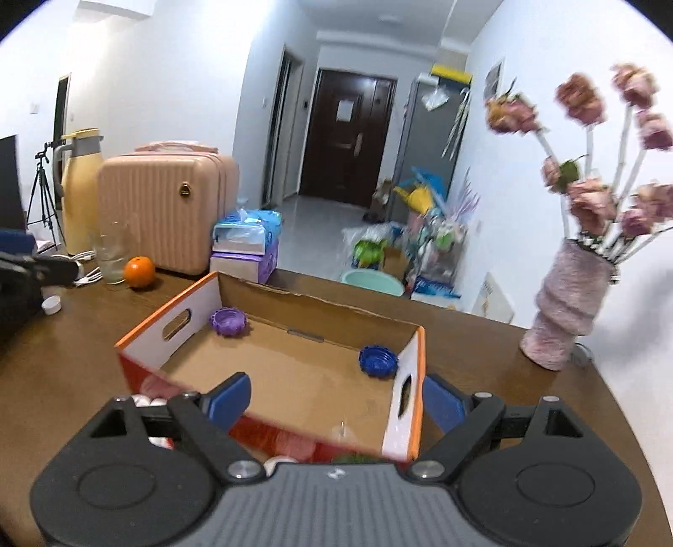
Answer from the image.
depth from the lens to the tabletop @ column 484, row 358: 51 cm
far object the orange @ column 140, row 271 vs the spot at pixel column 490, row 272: the spot at pixel column 490, row 272
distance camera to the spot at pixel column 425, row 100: 239 cm
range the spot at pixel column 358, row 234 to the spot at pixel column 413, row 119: 125 cm
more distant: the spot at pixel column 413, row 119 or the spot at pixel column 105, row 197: the spot at pixel column 413, row 119
